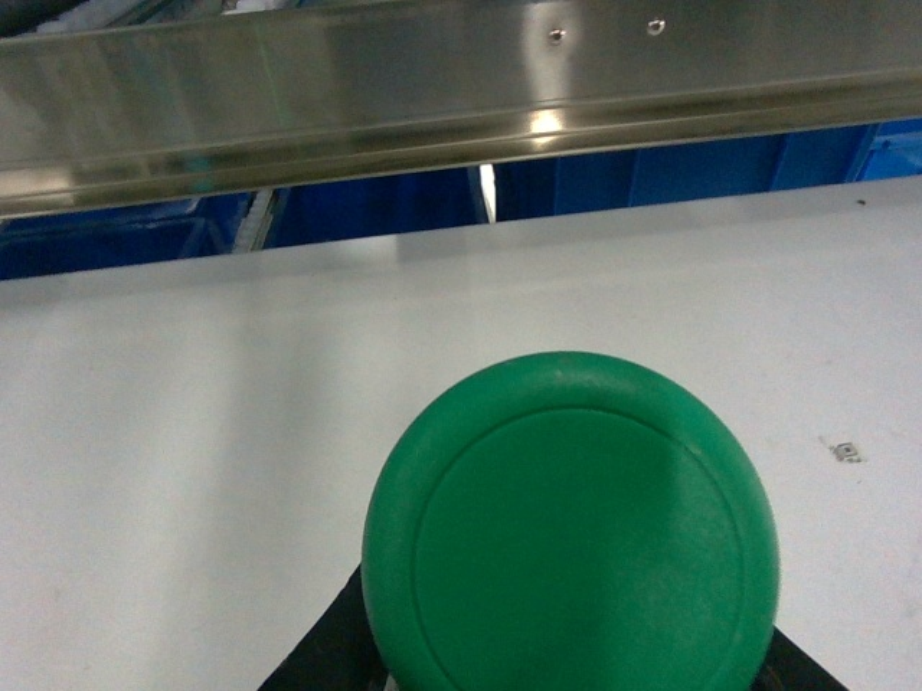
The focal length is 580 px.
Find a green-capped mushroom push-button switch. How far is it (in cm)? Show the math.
Position in the image: (571, 526)
Edge pixels: (365, 521), (774, 521)
Span in pixels = 774 - 365 = 409 px
Real span: about 4.6 cm
Distance from the camera = focal length * real span / span in pixels = 580 * 4.6 / 409 = 6.5 cm
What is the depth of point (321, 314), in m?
0.417
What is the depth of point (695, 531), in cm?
6.3
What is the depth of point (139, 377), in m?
0.394
